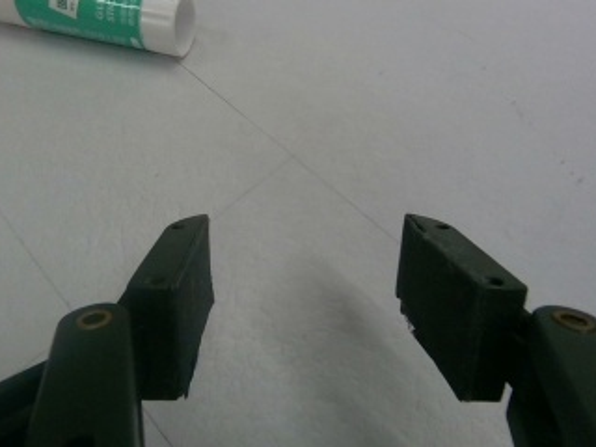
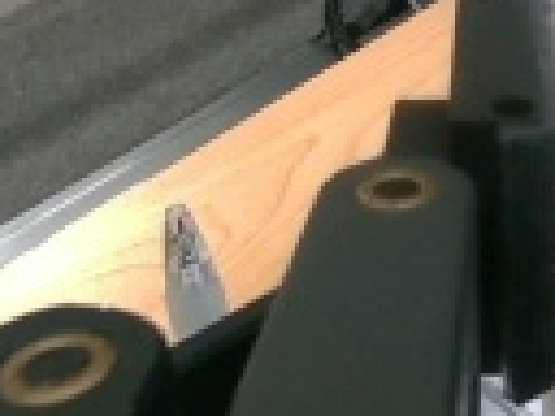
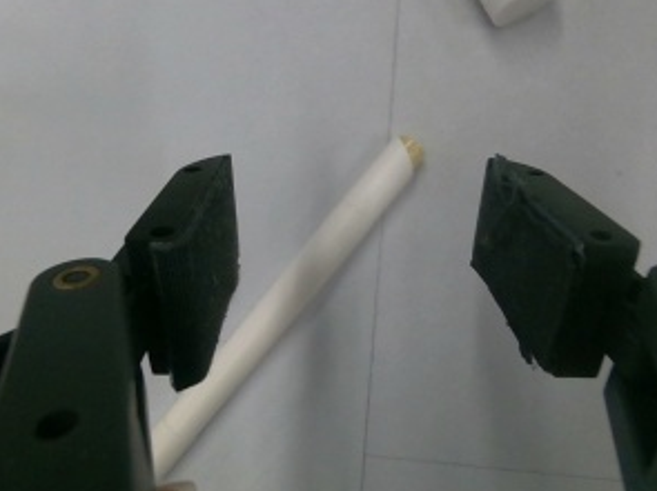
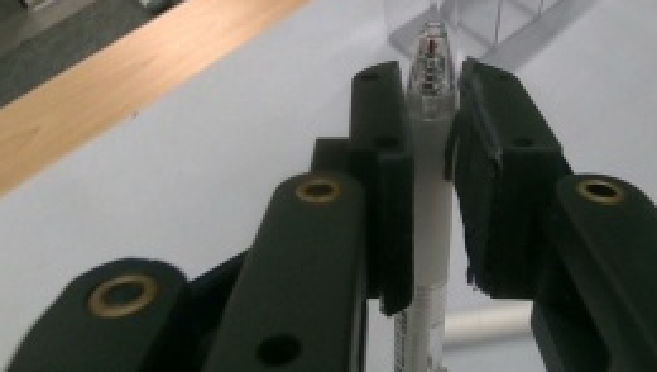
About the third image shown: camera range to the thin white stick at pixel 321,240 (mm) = 154
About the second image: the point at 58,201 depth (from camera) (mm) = 1323
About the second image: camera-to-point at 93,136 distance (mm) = 1409
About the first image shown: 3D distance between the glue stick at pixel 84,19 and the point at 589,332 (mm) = 190
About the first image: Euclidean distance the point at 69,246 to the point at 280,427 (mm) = 89
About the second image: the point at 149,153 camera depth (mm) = 1366
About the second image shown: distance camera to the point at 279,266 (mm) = 382
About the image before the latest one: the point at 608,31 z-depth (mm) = 160
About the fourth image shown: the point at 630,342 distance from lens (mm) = 57
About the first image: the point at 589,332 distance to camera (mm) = 65
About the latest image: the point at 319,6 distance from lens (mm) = 384
